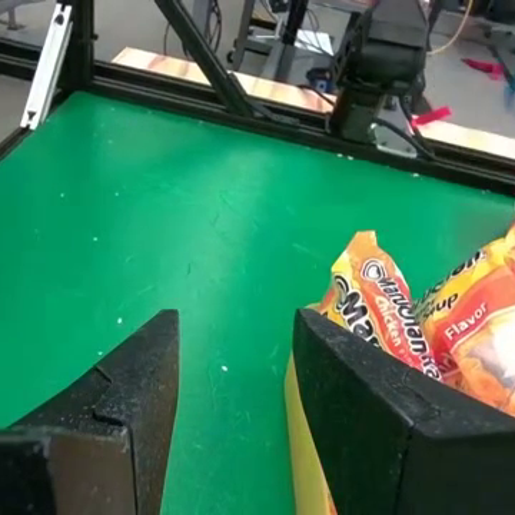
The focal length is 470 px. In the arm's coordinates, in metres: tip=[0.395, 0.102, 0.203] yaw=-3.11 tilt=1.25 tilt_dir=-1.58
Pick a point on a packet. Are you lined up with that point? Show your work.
Packet: at (509, 358)
Spot straight below the gripper: below the picture
Gap right in the picture ~ 0.123 m
Gap up in the picture ~ 0.046 m
Picture right, in the arm's axes = (cos(yaw), sin(yaw)) = (cos(-3.11), sin(-3.11)) = (-1.000, -0.032)
Picture up, in the arm's axes = (-sin(yaw), cos(yaw)) = (0.032, -1.000)
Move = gap right * picture right + gap up * picture up = 0.123 * (-1.000, -0.032) + 0.046 * (0.032, -1.000) = (-0.122, -0.050) m
New position = tip + move = (0.395, 0.102) + (-0.122, -0.050) = (0.273, 0.052) m
Distance to move = sqrt((-0.122)**2 + (-0.050)**2) = 0.132 m
Lined up (within 0.02 m)? 0.132 >= 0.02, so no
